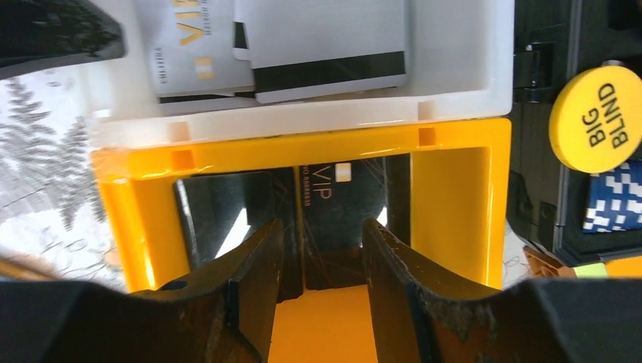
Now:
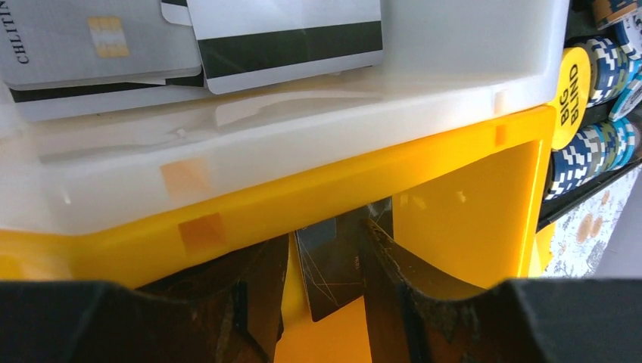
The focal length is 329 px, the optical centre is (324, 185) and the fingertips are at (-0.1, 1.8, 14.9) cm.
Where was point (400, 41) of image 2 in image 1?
[419, 67]
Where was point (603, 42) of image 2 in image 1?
out of view
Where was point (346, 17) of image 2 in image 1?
[371, 50]
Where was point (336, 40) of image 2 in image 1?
[360, 67]
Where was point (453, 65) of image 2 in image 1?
[443, 84]
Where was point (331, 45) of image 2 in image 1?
[355, 71]
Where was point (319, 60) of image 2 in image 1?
[342, 82]
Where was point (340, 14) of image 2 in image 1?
[366, 47]
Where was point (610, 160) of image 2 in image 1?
out of view
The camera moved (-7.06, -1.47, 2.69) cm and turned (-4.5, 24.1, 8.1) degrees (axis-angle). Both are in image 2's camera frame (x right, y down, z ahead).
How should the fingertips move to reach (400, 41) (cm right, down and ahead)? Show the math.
In image 1: (419, 67)
Lens distortion: small
Corrected for the turn = (419, 67) rotated by (4.5, -24.1, -8.1) degrees = (259, 37)
Disparity in x = 259 - 400 = -141 px
Pixels from centre = 259 - 324 = -65 px
Depth = (focal length * move right - pixels from centre * move ahead) / disparity = (329 * (-7.06) - (-65) * 2.69) / (-141) = (-2322.74 - (-174.85)) / (-141) = -2147.89 / (-141) = 15.2 cm
Right of the camera = (x - centre x) * depth / focal length = (400 - 324) * 15.2 / 329 = 3.5 cm
Down from the camera = (y - centre y) * depth / focal length = (41 - 185) * 15.2 / 329 = -6.7 cm
Offset = (right, down, depth) - fingertips = (3.5, -6.7, 15.2) - (-0.1, 1.8, 14.9) = (3.6, -8.5, 0.3) cm
Between the fingers? no
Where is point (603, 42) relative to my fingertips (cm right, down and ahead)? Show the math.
In image 1: out of view, so can't triangulate
Depth by eye ≈ 17.3 cm
Right of the camera ≈ 14.9 cm
Down from the camera ≈ -7.6 cm
Offset = (right, down, depth) - fingertips = (14.9, -7.6, 17.3) - (-0.1, 1.8, 14.9) = (15.0, -9.4, 2.4) cm
Between the fingers? no
